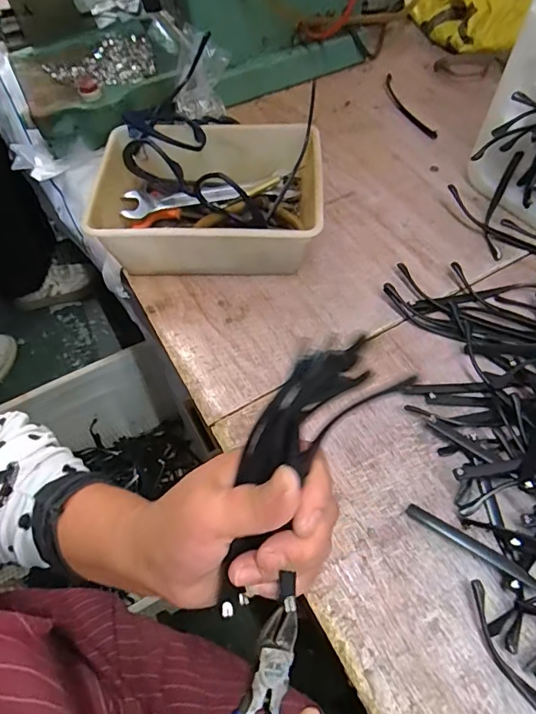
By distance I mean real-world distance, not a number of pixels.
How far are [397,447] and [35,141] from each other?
0.56 meters

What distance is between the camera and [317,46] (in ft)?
1.99

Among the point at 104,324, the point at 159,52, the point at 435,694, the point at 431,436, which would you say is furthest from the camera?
the point at 104,324

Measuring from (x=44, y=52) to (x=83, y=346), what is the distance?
0.86 meters

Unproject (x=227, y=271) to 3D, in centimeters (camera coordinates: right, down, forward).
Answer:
(-3.8, -8.0, 46.1)

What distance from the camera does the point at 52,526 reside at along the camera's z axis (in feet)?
0.88

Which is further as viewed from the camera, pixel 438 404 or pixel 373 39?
pixel 373 39

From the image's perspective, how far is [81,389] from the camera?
3.078 feet

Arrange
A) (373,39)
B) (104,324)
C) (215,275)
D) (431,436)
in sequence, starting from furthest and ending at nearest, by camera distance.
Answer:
1. (104,324)
2. (373,39)
3. (215,275)
4. (431,436)

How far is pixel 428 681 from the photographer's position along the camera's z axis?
292 mm

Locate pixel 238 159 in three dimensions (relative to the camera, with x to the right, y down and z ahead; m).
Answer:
(-0.029, -0.199, 0.491)

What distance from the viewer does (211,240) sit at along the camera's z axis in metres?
0.41

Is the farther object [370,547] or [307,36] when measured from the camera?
[307,36]

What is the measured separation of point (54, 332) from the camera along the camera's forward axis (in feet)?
4.42

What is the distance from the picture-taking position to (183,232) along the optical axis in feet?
1.33

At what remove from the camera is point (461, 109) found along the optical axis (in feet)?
1.91

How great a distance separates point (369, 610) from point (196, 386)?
8.17 inches

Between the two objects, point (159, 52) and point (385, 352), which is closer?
point (385, 352)

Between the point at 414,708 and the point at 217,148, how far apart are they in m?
0.47

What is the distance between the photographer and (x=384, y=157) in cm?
55.6

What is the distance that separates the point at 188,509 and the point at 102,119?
45.6 cm

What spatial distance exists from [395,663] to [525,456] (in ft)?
0.53

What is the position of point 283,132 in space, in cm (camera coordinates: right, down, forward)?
(1.5, -22.4, 48.6)
